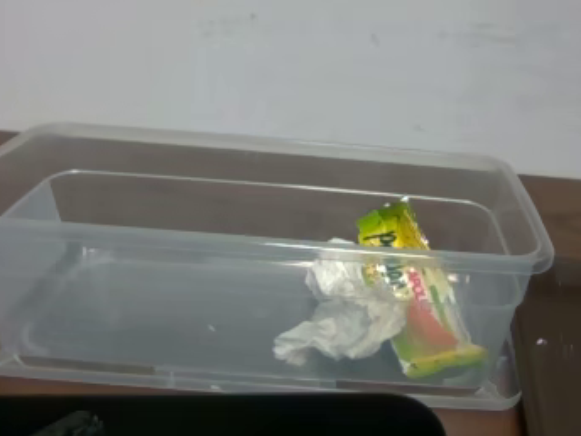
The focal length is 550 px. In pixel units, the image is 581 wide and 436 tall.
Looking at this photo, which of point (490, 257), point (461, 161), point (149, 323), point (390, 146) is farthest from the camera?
point (390, 146)

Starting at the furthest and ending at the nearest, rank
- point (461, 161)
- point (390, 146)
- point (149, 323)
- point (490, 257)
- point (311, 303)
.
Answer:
point (390, 146)
point (461, 161)
point (149, 323)
point (311, 303)
point (490, 257)

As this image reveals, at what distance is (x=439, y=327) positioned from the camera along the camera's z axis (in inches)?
11.22

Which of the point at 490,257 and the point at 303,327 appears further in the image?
the point at 303,327

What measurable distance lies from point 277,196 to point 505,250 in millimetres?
162

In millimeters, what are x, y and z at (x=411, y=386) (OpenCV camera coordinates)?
(70, 98, 310)

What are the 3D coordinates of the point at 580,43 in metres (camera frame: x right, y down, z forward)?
(0.286, -0.174, 0.519)

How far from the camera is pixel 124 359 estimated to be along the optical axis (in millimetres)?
327

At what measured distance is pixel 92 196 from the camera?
0.415 meters

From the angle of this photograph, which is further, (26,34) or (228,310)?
(26,34)

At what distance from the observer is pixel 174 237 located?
27.0 cm

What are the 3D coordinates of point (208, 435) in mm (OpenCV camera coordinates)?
(-39, 105, 267)

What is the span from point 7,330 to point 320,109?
38.2 centimetres

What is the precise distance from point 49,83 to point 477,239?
0.504 meters

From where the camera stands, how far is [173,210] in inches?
16.31

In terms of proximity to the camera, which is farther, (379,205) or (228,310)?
(379,205)

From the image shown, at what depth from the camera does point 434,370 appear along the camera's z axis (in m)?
0.304

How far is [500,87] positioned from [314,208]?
286 millimetres

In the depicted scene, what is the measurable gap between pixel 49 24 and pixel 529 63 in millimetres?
498

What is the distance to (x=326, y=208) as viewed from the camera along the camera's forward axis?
1.293ft

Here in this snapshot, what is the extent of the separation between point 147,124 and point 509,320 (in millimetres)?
487

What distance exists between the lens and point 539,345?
343mm

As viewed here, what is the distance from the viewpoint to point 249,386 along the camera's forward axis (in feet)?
1.049
